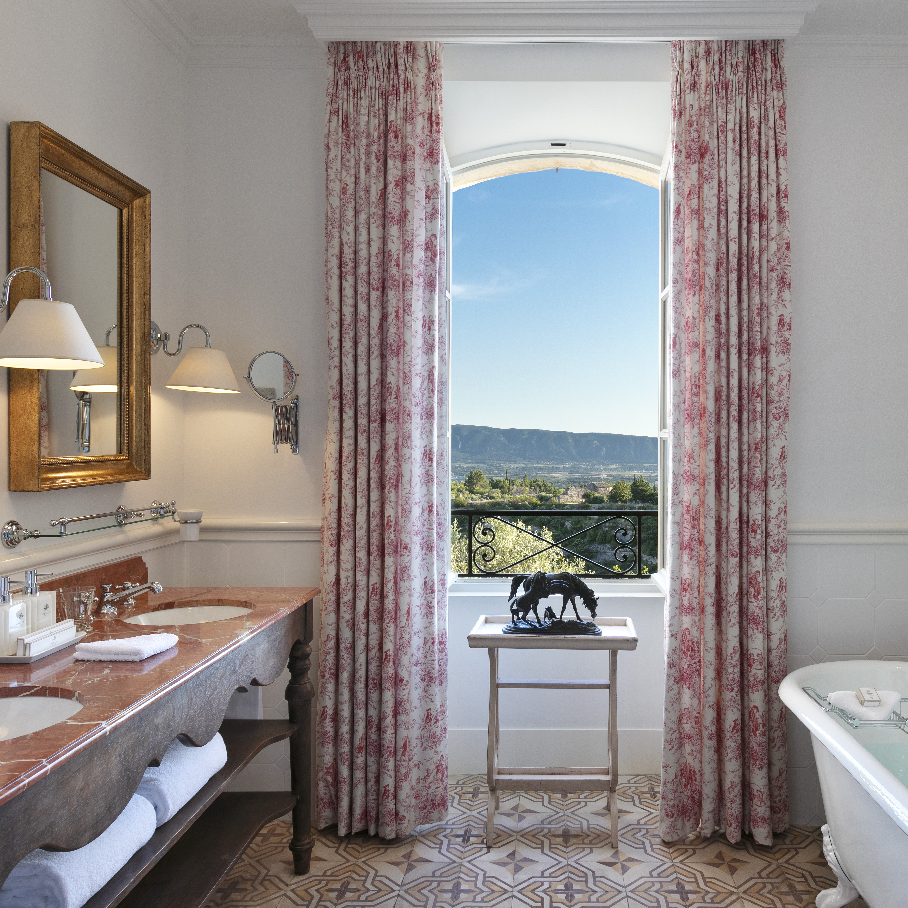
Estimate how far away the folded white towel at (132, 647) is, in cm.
164.4
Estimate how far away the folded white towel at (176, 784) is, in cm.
171.5
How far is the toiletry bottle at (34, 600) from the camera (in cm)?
172.9
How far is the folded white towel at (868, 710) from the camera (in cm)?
218.0
